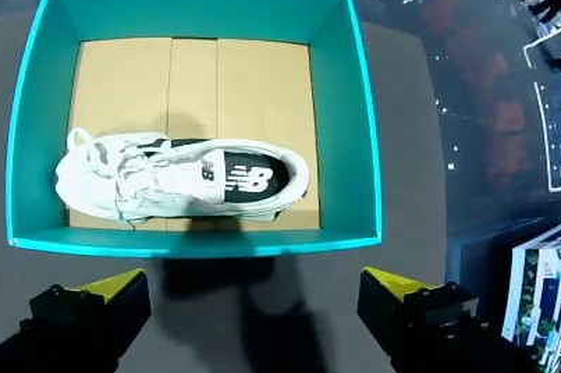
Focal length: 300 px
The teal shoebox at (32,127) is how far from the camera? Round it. 25 cm
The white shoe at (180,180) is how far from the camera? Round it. 28 cm
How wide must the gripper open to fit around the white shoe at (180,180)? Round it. 7 cm
